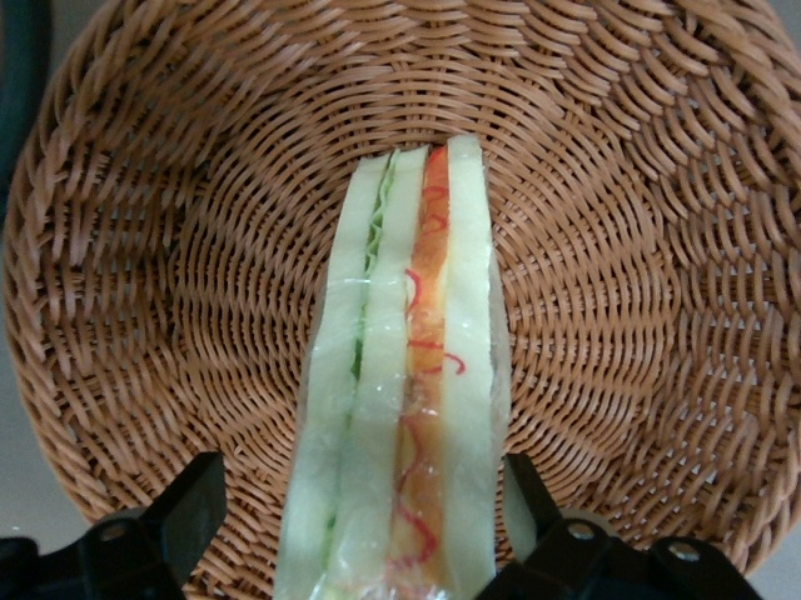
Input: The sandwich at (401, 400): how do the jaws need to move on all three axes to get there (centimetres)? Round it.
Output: 1 right, 4 up, 4 back
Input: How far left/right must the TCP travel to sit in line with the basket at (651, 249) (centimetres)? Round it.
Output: 11 right
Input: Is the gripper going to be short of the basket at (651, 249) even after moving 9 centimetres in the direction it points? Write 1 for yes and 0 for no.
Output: 0
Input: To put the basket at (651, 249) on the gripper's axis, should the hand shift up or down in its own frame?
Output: up
